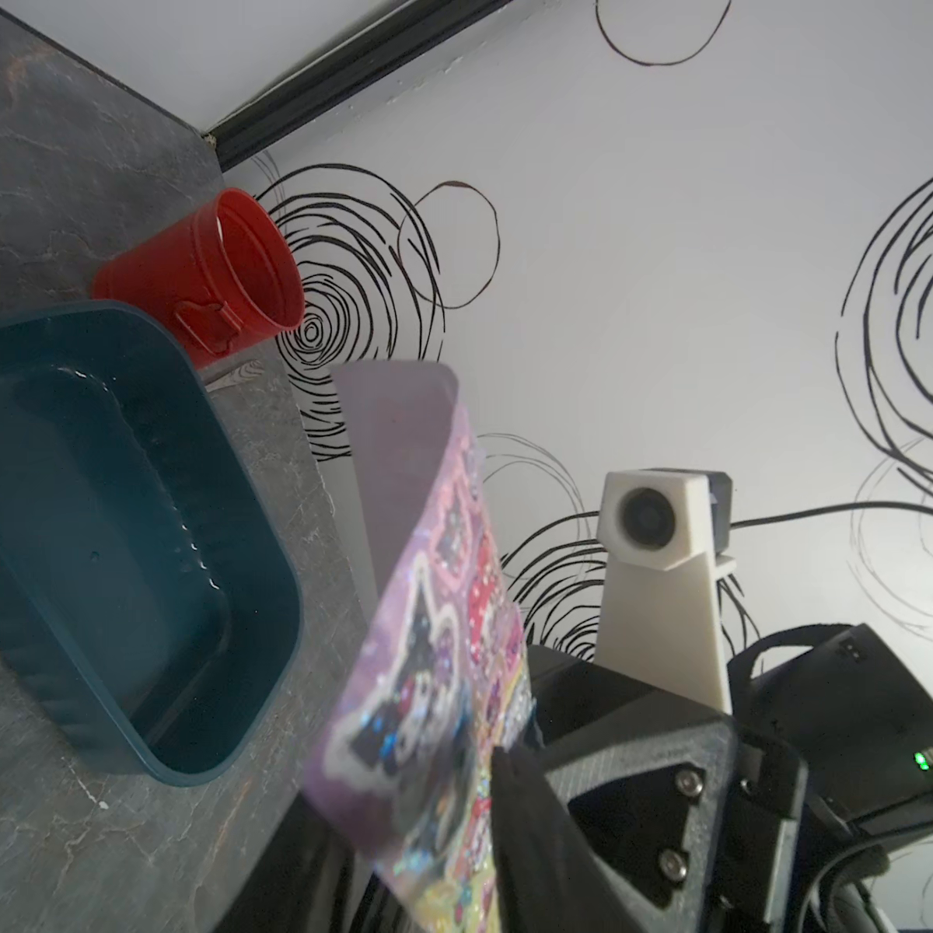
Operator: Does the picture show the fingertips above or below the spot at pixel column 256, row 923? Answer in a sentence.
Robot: The fingertips appear above the spot at pixel column 256, row 923 in the picture.
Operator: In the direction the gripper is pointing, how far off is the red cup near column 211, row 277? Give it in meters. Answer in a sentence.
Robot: Depth-wise, along the approach, the red cup near column 211, row 277 lies in front of the fingers by 0.292 m.
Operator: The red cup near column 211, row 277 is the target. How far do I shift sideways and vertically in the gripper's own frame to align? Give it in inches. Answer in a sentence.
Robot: To center the red cup near column 211, row 277 on the tool axis, the gripper moves 5.3 in left and 1.6 in up.
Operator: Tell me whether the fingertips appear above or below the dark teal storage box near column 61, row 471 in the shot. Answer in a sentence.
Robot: The fingertips appear below the dark teal storage box near column 61, row 471 in the shot.
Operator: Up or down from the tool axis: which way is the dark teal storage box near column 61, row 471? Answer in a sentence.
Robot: In the gripper frame, the vertical direction toward the dark teal storage box near column 61, row 471 is down.
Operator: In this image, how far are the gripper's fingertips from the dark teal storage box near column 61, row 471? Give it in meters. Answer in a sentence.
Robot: The gap between the jaw tips and the dark teal storage box near column 61, row 471 is about 0.305 m.
